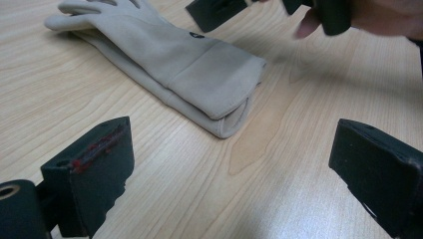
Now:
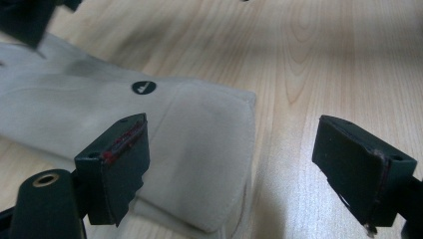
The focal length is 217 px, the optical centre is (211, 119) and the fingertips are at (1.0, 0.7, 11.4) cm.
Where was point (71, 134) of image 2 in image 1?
[145, 46]
